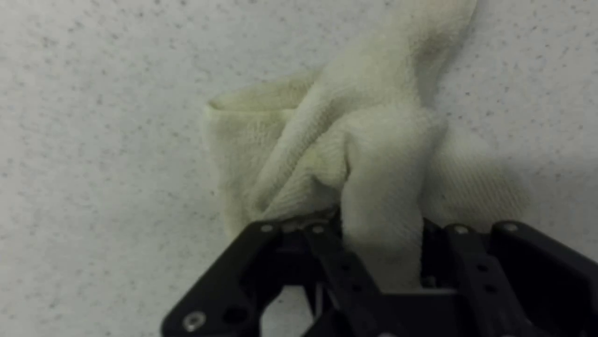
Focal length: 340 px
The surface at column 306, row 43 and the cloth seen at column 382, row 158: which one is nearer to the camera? the cloth seen at column 382, row 158
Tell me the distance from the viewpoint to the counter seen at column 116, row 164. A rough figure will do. roughly 148 mm
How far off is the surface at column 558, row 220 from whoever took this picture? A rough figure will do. roughly 187 mm
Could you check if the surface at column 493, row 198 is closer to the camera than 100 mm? no
